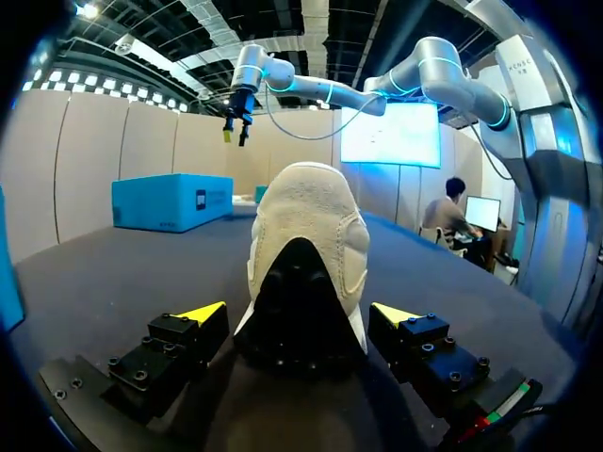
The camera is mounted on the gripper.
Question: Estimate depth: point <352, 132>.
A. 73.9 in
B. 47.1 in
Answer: A

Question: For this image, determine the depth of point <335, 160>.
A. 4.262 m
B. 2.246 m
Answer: B

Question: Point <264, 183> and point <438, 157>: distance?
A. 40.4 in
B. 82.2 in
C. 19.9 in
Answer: B

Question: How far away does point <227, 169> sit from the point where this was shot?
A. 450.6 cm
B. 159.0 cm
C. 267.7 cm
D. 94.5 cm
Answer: C

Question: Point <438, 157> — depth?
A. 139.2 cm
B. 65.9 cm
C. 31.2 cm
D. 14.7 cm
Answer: A

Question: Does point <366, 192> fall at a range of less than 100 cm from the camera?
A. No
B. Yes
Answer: A

